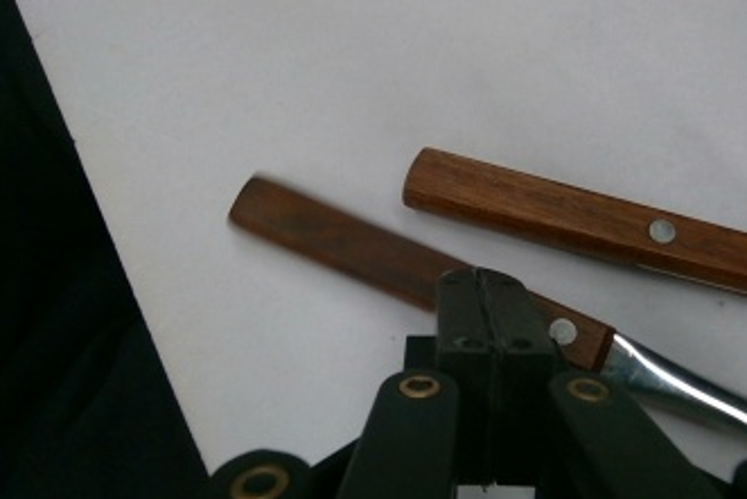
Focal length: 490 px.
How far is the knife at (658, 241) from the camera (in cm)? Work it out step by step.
Real span: about 1.3 cm
Endpoints: (652, 268), (666, 213)
Apparent span = sqrt((666 - 652)^2 + (268 - 213)^2) = 57 px
Depth = focal length * real span / apparent span = 490 * 1.3 / 57 = 11.2 cm
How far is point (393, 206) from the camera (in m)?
0.129
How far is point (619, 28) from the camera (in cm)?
14.3
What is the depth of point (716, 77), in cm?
13.4
